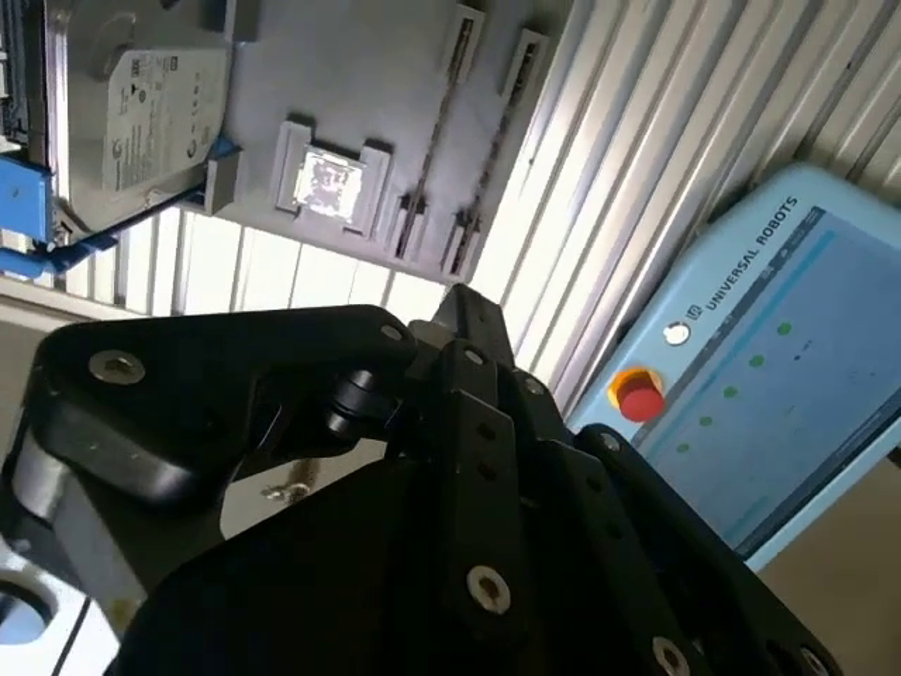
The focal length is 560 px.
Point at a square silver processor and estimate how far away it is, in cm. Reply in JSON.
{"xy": [330, 179], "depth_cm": 33.2}
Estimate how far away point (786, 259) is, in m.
0.345
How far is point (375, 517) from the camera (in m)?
0.076
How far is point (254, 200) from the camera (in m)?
0.347
